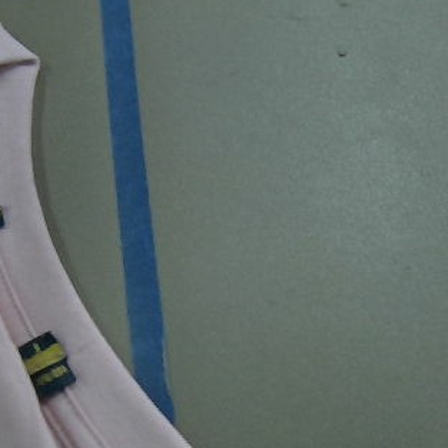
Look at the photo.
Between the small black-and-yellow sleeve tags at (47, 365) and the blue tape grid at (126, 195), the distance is 6 cm.
